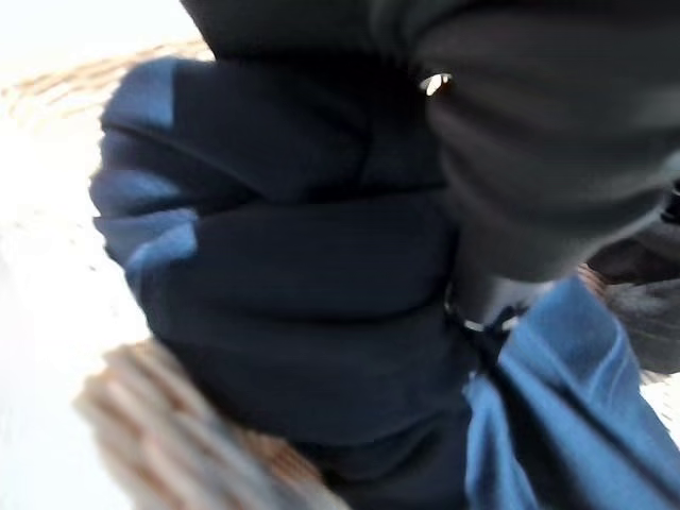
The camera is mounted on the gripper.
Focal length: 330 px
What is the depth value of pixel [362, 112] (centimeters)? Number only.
8.8
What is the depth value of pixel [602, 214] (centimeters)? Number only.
6.7
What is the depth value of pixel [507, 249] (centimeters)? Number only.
7.9
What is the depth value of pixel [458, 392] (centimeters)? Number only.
10.9
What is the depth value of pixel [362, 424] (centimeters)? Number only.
10.1
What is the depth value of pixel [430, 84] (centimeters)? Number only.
7.8
